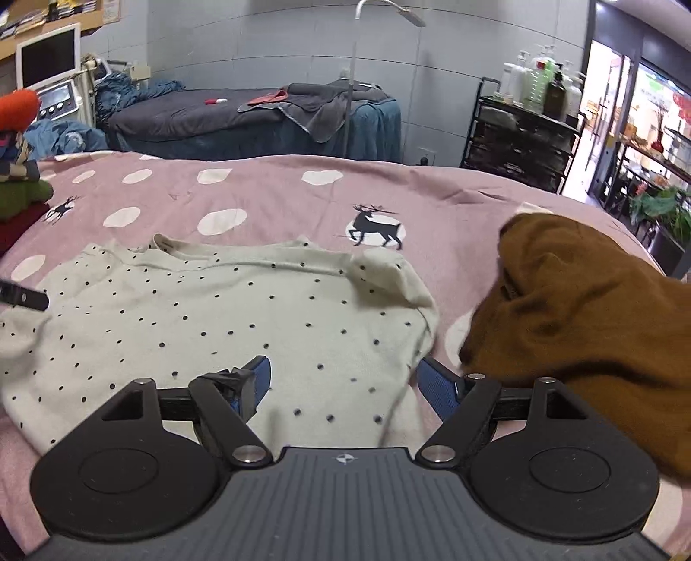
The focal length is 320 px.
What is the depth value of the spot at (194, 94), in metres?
The camera is 1.557 metres from the spot at (194, 94).
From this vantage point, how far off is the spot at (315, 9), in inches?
Roughly 47.6 inches from the viewpoint.
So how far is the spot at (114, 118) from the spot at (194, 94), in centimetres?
They're about 52.8 centimetres apart.
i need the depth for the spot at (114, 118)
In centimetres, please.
Estimated at 126.0 centimetres.
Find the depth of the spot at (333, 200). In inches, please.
Somewhere near 16.9 inches.
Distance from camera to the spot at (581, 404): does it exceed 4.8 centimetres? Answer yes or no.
Yes.
